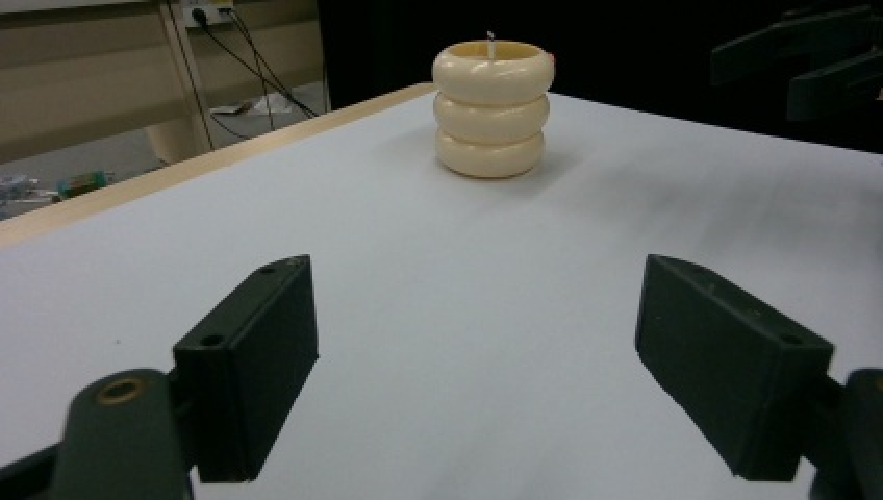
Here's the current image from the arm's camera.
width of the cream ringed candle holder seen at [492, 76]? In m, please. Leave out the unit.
0.098
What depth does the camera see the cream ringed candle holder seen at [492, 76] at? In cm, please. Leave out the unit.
34.8
